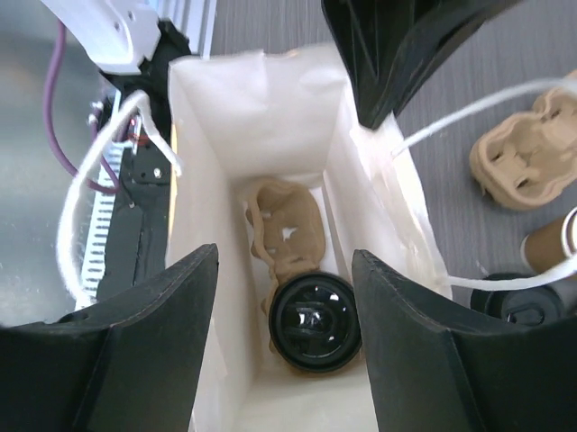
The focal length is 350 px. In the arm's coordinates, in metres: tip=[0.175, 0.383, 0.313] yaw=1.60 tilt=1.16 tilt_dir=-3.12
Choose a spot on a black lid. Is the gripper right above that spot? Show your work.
Black lid: at (313, 319)
Spot straight below the gripper: (281, 291)
Offset right in the picture: about 0.028 m
Offset up in the picture: about -0.025 m
Picture right, in the arm's axes = (cos(yaw), sin(yaw)) = (cos(1.60), sin(1.60)) = (-0.029, 1.000)
Picture up, in the arm's axes = (-sin(yaw), cos(yaw)) = (-1.000, -0.029)
Move = offset right * picture right + offset up * picture up = 0.028 * (-0.029, 1.000) + (-0.025) * (-1.000, -0.029) = (0.024, 0.029) m
Goal = tip + move = (0.175, 0.383) + (0.024, 0.029) = (0.199, 0.412) m
Length of the move = sqrt(0.024^2 + 0.029^2) = 0.038 m
Lined up (within 0.02 m)? 0.038 >= 0.02, so no
